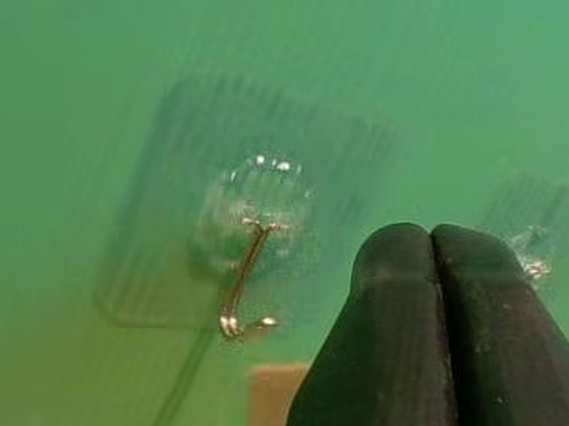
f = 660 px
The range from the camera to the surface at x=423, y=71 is 143 millimetres.
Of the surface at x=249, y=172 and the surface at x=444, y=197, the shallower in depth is the surface at x=249, y=172.
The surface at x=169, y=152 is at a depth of 127 millimetres.
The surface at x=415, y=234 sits 94 millimetres from the camera.
